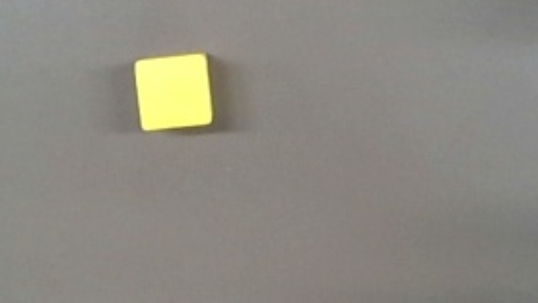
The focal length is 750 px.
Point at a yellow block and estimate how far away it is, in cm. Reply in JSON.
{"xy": [171, 90], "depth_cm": 52.3}
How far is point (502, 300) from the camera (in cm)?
59.2
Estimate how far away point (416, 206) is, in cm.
58.2
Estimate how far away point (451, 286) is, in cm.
59.1
